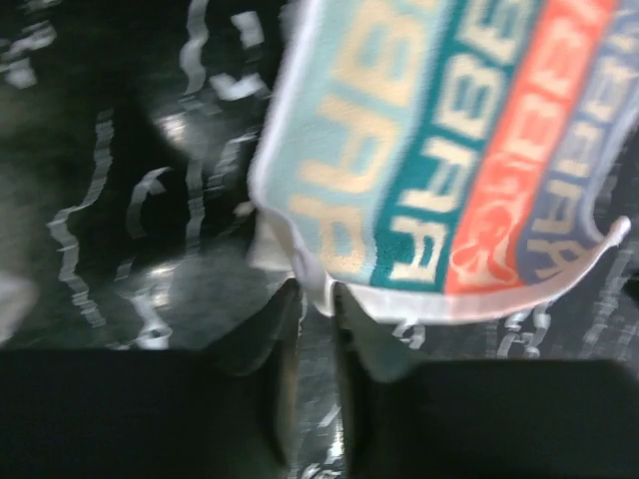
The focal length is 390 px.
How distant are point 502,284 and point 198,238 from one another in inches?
8.06

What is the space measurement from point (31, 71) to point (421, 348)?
5.29 inches

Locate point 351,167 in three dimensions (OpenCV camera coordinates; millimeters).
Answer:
(14, -35, 177)

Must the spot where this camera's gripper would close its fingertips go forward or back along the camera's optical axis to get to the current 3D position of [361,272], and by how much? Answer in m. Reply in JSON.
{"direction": "forward", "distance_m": 0.053}

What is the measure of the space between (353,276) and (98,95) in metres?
0.13

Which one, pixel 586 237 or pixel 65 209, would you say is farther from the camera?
pixel 586 237

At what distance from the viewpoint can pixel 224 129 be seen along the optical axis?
0.489ft

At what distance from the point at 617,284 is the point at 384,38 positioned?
0.40 meters

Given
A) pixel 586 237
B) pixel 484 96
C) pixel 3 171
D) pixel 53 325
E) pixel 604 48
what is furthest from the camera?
pixel 586 237

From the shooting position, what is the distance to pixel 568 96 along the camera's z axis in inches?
9.21

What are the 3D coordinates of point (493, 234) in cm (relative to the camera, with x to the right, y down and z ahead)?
(10.9, -0.6, 24.5)

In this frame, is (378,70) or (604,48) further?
(604,48)

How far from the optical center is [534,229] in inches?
10.47

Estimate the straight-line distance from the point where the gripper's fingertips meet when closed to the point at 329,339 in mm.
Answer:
80

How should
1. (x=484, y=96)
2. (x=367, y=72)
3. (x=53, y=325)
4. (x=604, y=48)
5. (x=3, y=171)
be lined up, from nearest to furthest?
(x=3, y=171) < (x=53, y=325) < (x=367, y=72) < (x=484, y=96) < (x=604, y=48)

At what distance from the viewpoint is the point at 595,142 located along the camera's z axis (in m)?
0.27

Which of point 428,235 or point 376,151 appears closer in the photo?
point 376,151

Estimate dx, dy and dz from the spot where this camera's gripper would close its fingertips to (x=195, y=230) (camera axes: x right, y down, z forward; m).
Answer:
(-0.049, -0.025, 0.009)

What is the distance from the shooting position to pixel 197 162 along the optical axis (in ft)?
0.49

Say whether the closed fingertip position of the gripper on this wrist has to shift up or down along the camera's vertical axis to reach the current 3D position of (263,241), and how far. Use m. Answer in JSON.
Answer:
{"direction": "up", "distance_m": 0.020}

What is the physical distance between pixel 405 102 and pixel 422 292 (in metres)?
0.11

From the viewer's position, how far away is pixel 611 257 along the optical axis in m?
0.38

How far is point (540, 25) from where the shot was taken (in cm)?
20.2

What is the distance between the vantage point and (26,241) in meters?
0.13

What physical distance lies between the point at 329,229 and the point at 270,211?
3.1 cm

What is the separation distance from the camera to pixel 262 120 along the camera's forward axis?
15.5cm

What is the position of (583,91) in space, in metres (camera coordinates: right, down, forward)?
(0.164, -0.095, 0.240)
